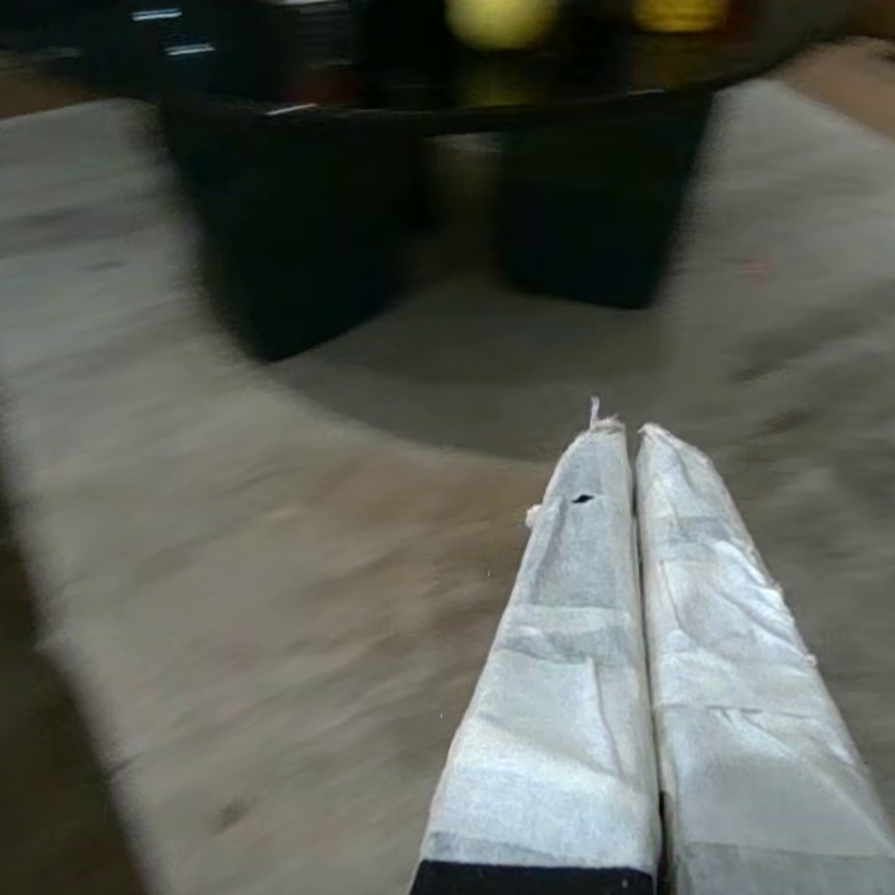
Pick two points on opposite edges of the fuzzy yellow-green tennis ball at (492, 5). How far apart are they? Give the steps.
True size ≈ 9.1 cm
Endpoints: (447, 5), (558, 5)
Apparent size = 558 - 447 = 111 px
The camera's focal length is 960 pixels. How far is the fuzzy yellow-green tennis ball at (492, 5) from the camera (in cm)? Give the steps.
Distance from the camera = focal length · true size / apparent size = 960 · 9.1 / 111 = 78.7 cm
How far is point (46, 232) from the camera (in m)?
1.42
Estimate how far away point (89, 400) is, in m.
1.16
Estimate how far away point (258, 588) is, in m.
0.96
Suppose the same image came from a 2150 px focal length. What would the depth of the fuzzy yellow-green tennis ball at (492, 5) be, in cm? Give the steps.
Distance from the camera = focal length · true size / apparent size = 2150 · 9.1 / 111 = 176.3 cm
